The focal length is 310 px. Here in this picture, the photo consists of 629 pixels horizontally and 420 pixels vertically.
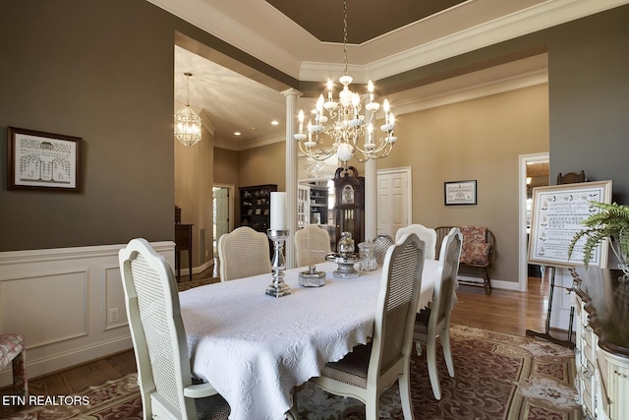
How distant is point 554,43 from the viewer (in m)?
3.04

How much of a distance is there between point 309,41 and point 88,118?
99.2 inches

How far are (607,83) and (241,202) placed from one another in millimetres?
7534

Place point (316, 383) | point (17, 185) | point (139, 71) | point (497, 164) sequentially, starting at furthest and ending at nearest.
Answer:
point (497, 164)
point (139, 71)
point (17, 185)
point (316, 383)

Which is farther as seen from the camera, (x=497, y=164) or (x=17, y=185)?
(x=497, y=164)

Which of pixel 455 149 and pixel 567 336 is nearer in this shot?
pixel 567 336

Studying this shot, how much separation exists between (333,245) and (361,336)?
201 inches

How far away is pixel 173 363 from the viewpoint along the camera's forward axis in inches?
42.0

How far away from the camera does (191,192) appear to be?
20.0 ft

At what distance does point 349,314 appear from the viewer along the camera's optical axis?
1.34m

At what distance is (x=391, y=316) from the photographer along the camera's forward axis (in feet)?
4.46

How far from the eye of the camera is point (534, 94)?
14.8 feet

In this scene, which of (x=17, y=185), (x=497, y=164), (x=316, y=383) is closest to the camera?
(x=316, y=383)

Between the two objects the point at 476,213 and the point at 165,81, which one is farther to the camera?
the point at 476,213

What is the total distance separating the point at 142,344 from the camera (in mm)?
1244

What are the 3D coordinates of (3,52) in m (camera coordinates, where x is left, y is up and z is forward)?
(2.01, 1.01, 1.99)

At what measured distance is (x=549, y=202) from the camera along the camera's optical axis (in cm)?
301

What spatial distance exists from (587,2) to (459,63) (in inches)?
44.8

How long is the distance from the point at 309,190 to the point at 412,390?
555 centimetres

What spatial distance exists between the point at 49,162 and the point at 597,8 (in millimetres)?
4754

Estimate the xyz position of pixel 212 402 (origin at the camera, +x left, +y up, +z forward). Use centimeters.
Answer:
(38, -71, 115)

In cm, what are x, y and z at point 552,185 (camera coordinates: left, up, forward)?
(-237, 24, 307)

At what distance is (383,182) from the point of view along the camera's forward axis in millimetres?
6027
